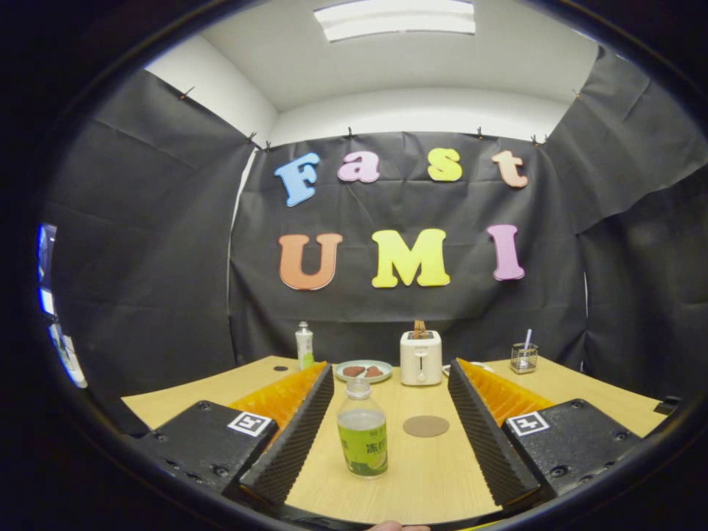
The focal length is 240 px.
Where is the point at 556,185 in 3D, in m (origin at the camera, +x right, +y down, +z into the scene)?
(1.116, -0.548, 0.900)

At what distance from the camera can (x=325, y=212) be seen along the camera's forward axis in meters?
1.162

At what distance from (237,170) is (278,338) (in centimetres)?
108.7

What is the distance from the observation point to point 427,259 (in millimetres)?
1012

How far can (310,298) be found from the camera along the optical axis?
104.5cm

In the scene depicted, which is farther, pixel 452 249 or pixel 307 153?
pixel 307 153

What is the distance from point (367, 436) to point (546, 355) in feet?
3.574

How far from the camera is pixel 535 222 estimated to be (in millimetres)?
916

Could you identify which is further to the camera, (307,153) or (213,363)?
(307,153)

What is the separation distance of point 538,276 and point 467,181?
659 mm

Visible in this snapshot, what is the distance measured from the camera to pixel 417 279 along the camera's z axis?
99.8 cm

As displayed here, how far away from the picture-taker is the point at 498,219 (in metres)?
0.982

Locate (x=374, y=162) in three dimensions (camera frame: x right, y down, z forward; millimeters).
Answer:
(89, -645, 1184)

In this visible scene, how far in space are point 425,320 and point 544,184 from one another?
1.095 metres

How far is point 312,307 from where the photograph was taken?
1033 mm

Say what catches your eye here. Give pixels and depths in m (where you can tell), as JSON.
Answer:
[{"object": "round brown coaster", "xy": [425, 425], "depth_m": 0.365}, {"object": "pale wooden bench", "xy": [425, 479]}, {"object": "small clear glass container", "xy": [523, 358]}, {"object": "white squeeze bottle", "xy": [304, 346], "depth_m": 0.755}, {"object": "white toaster", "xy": [420, 357], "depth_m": 0.602}, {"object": "pale cap", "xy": [358, 388]}]

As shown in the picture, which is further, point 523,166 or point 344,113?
point 344,113

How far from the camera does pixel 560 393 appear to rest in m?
0.333
